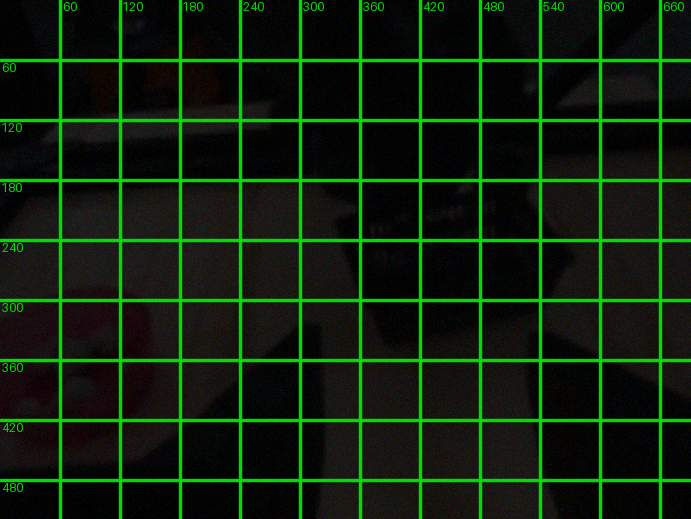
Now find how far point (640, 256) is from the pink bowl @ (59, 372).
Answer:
45.4cm
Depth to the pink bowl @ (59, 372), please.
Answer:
45.5cm
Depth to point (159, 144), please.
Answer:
70.5cm
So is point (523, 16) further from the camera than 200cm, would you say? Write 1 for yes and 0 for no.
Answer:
1
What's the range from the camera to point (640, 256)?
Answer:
50.4cm
